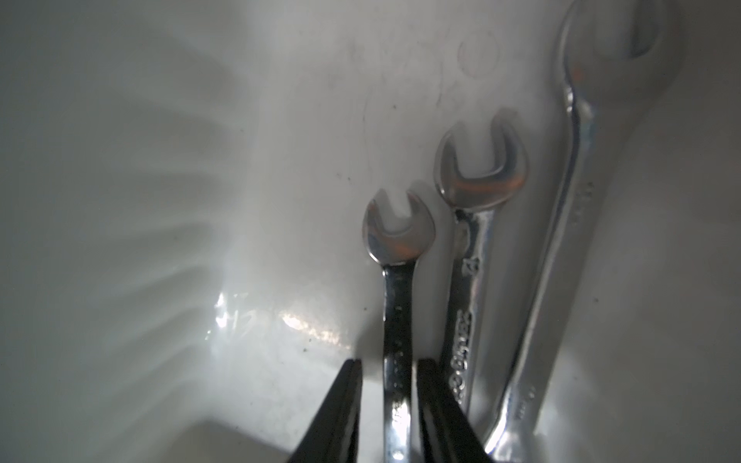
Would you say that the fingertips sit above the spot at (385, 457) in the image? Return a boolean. true
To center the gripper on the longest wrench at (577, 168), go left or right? right
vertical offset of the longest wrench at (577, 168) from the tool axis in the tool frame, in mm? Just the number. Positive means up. 69
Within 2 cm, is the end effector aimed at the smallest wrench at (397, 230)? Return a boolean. false
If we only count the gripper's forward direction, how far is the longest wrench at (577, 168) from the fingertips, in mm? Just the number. 13
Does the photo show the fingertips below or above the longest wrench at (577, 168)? below
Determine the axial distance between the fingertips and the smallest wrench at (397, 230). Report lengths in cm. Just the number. 1.4
